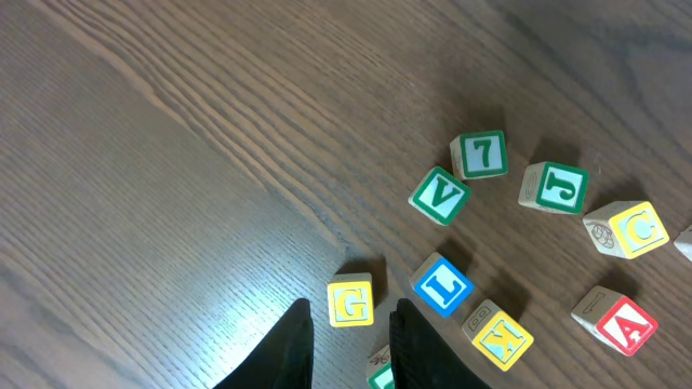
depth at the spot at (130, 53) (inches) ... 11.4
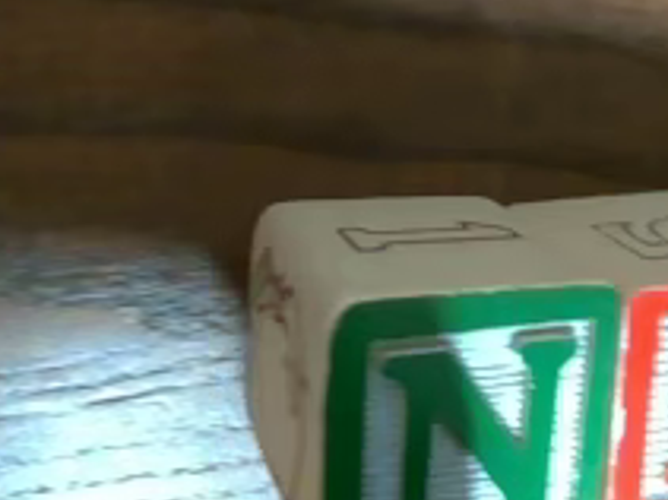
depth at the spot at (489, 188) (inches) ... 4.9
